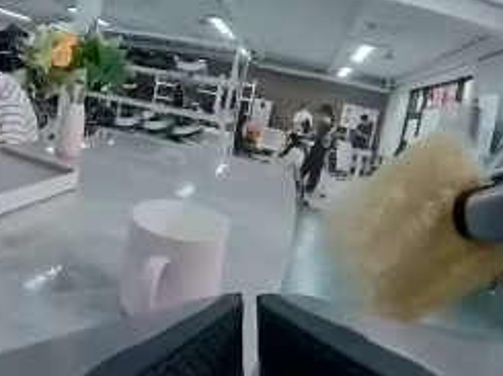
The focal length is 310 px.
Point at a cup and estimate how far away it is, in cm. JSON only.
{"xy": [171, 253], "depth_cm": 21.5}
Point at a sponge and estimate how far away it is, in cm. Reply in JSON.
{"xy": [413, 229], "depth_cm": 13.8}
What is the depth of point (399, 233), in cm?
14.2
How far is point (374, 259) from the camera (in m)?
0.147
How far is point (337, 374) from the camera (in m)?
0.069
